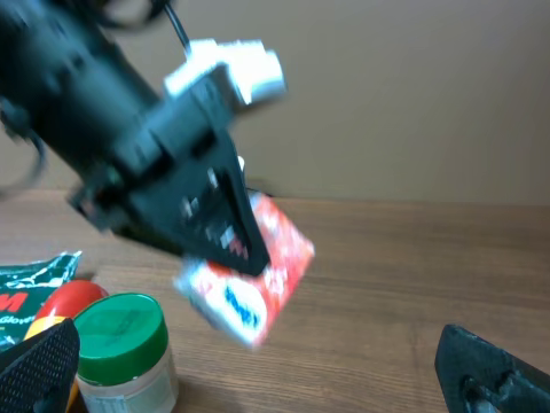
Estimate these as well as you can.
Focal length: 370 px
### Measure the spot at <495, 259> to the spot at <260, 287>, straight line. Use cm. Round it. Digits only.
38

### Distance of the spot at <270, 115> from the lens? Use cm. Round it. Digits only.
59

### Give the depth of the spot at <287, 140> relative to the camera. Use cm. Round it. Digits only.
61

